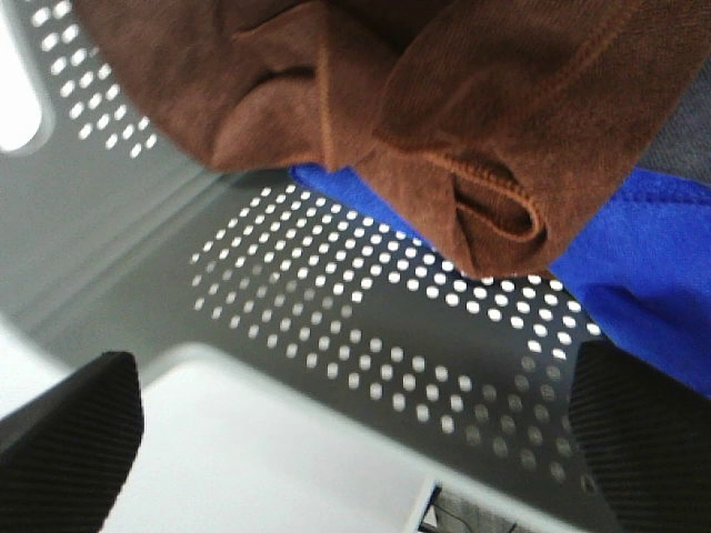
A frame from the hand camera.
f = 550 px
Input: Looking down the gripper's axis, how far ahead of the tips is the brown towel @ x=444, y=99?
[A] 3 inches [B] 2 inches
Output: [A]
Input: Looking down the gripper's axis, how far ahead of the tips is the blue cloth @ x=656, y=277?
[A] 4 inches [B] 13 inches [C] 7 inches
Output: [A]
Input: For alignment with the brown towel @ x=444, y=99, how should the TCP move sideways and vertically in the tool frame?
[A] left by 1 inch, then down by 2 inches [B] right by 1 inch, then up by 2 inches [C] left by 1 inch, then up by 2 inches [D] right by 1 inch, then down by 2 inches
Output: [B]
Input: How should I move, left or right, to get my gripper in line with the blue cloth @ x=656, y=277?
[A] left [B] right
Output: [B]
